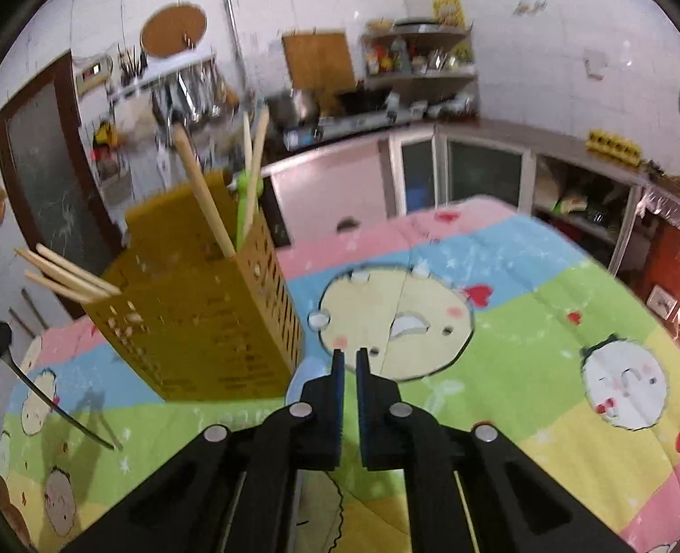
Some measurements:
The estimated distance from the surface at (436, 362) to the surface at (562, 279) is 16.5 cm.
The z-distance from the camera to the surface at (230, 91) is 110.8 cm.
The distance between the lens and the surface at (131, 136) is 89.3 cm.
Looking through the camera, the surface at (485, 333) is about 20.1 cm away.
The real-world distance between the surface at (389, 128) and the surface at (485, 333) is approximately 126.3 cm.
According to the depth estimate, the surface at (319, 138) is 104.8 cm from the camera.
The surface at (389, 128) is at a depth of 119.7 cm.
